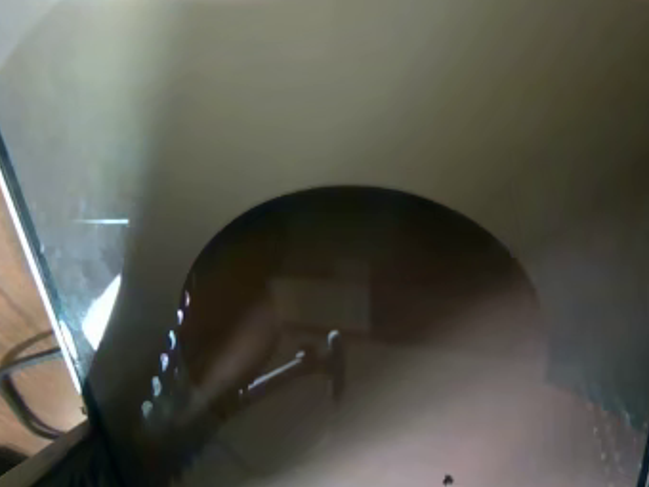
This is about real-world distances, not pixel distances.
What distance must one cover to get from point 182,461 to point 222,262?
0.033 metres

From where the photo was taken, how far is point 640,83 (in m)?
0.060

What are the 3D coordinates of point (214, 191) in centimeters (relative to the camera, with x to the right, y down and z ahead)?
(-1.2, -0.6, 7.2)

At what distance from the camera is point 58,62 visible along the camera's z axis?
0.067 metres

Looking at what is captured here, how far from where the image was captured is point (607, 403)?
77mm

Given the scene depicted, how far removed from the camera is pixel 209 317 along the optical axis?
0.260 ft

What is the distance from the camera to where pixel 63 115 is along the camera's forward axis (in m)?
0.070

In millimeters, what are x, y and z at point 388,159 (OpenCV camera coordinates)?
(7, -9, 67)

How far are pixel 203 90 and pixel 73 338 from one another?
38 millimetres

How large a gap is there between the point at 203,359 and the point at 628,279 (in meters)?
0.054

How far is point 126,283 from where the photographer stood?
0.257 feet

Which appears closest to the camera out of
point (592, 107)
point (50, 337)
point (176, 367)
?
point (592, 107)

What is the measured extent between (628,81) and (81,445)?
0.081 metres

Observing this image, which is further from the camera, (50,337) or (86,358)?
(50,337)

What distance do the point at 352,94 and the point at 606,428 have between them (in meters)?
0.055

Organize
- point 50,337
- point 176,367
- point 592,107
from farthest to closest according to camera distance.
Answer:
point 50,337 > point 176,367 > point 592,107

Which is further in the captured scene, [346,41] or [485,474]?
[485,474]

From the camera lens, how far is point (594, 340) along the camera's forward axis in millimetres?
74

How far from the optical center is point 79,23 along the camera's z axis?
6.5 centimetres

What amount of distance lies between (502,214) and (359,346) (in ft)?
0.081

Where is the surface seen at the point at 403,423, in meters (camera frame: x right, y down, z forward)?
(0.011, 0.024, 0.083)

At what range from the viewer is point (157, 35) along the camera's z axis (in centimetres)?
6.5
